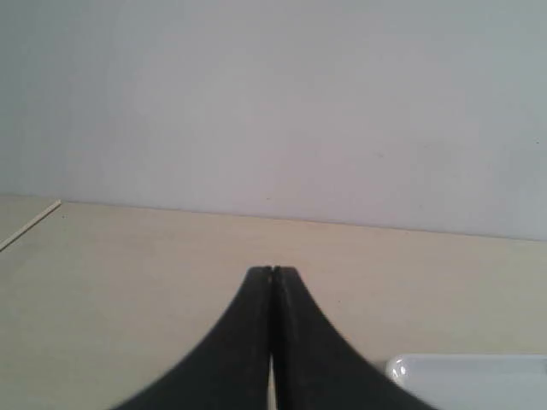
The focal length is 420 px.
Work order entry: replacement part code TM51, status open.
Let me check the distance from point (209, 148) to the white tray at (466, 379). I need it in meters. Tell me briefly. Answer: The straight-line distance between point (209, 148) and the white tray at (466, 379) is 0.467 meters.
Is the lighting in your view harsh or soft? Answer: The lighting is soft and fairly even.
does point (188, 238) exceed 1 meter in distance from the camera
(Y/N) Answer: N
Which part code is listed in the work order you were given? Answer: The part code listed is TM51.
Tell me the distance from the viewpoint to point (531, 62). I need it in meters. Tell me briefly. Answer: From the viewpoint of this photo, point (531, 62) is 0.600 meters away.
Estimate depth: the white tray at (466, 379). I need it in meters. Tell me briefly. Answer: The range from the camera to the white tray at (466, 379) is 0.415 meters.
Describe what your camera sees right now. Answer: I see a light wooden surface with a plain pale wall behind it. A white tray-like object is partly in view at the lower right, and a thin light-coloured stick lies at the left edge. My dark gripper reaches up from the bottom of the view.
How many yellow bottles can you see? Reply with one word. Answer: Zero
